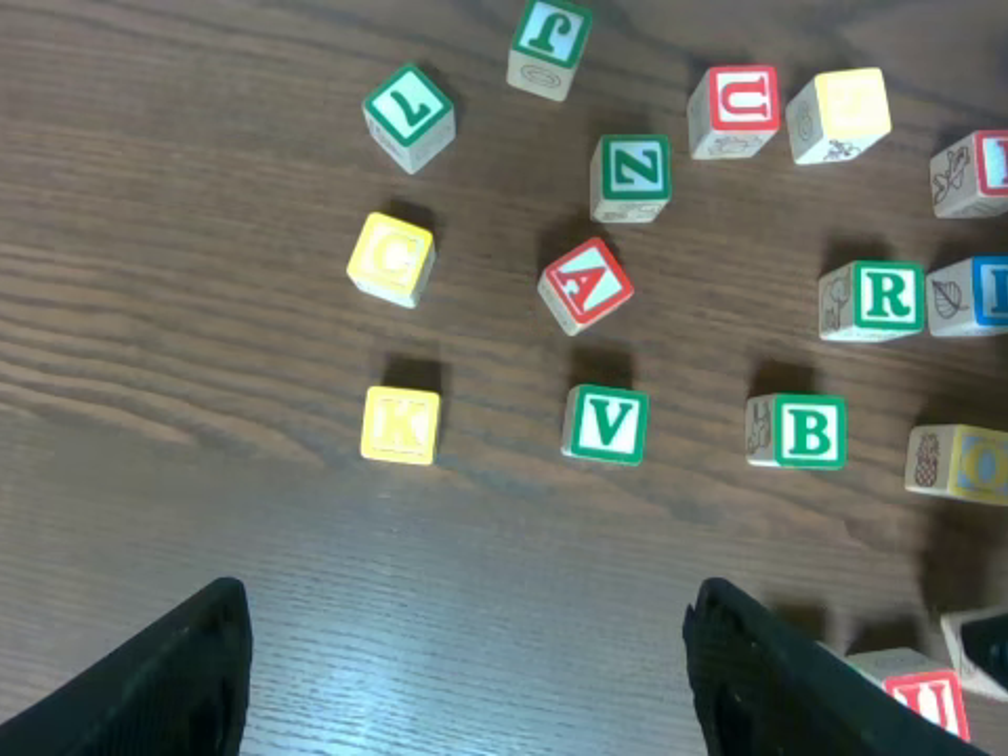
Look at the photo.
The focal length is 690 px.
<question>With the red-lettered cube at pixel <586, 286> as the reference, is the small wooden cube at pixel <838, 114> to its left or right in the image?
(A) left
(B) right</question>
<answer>B</answer>
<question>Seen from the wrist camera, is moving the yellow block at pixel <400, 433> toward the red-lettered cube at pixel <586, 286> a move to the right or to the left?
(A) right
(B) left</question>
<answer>A</answer>
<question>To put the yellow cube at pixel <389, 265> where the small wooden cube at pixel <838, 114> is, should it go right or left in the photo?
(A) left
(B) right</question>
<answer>B</answer>
